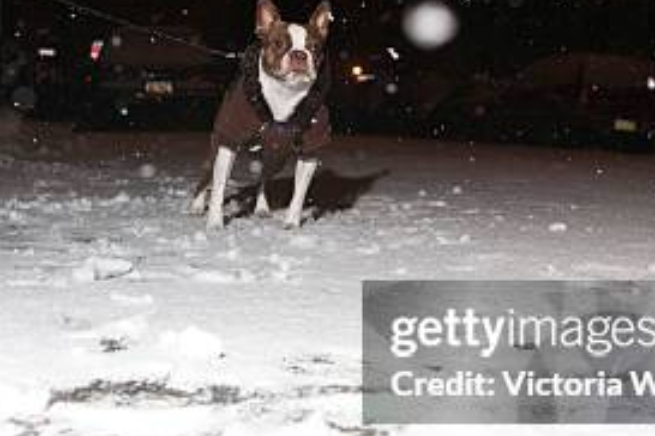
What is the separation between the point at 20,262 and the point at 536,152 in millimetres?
11719

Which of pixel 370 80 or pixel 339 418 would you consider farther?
pixel 370 80

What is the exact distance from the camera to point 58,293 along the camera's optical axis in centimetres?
385

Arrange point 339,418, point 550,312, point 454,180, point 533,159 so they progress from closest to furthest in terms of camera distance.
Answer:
point 339,418 → point 550,312 → point 454,180 → point 533,159

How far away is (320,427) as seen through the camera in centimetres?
248

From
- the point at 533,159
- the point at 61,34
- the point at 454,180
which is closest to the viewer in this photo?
the point at 454,180

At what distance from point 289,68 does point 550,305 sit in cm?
261

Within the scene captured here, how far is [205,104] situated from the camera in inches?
787

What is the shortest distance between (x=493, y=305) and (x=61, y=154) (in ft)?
27.6

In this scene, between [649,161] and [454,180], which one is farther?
[649,161]

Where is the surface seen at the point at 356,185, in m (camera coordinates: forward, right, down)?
(9.16, 0.23, -0.27)

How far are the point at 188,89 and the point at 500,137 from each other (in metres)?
5.49

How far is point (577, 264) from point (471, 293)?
99cm

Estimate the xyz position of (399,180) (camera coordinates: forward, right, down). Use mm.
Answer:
(9710, 613, -322)

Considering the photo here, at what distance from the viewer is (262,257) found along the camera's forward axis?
16.2 feet

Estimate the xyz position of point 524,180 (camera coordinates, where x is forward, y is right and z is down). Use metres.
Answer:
(10.07, 1.73, -0.33)

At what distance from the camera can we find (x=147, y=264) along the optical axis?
4.62 m

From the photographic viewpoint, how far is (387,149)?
47.8 ft

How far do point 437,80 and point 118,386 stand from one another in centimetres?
2442

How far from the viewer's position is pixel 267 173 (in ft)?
21.1

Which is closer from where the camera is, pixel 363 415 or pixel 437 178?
pixel 363 415

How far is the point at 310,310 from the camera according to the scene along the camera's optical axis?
3.76 metres

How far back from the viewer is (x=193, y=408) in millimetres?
2571
